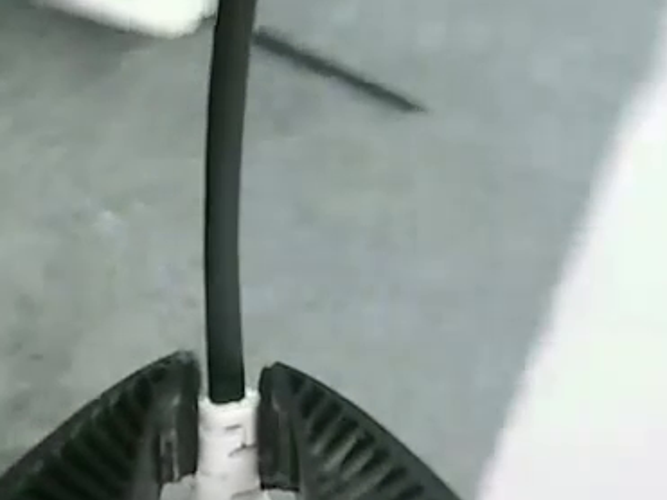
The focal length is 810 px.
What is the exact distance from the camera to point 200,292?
1.095 feet

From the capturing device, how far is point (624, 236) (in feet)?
1.715

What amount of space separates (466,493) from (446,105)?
246 mm

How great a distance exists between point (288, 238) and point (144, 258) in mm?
73

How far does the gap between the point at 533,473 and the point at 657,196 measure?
189 mm

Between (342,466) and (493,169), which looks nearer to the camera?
(342,466)

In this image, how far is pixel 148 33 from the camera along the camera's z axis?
0.292 metres

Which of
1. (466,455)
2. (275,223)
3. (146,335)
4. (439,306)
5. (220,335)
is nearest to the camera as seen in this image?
(220,335)

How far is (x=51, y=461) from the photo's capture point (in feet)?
0.333

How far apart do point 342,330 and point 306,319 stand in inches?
1.03

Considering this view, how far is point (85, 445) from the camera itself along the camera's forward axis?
0.350 feet

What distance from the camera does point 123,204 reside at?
0.301 m

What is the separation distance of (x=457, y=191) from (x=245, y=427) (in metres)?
0.323

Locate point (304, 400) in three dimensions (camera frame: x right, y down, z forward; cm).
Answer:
(-0.4, 2.3, 12.2)

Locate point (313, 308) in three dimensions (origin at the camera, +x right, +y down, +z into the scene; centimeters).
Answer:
(-0.9, 2.8, 38.1)

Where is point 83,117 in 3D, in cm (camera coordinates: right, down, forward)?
(-8.8, -4.7, 28.3)

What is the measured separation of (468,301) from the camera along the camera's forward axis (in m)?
0.466

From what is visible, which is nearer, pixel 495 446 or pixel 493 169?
pixel 493 169

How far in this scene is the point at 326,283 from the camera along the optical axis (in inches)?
15.10

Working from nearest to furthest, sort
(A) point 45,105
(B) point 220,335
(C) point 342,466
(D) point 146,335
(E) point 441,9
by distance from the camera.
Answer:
1. (C) point 342,466
2. (B) point 220,335
3. (A) point 45,105
4. (D) point 146,335
5. (E) point 441,9

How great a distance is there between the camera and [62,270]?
29.0 cm

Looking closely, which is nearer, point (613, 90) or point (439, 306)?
point (439, 306)

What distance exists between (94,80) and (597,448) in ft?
1.208
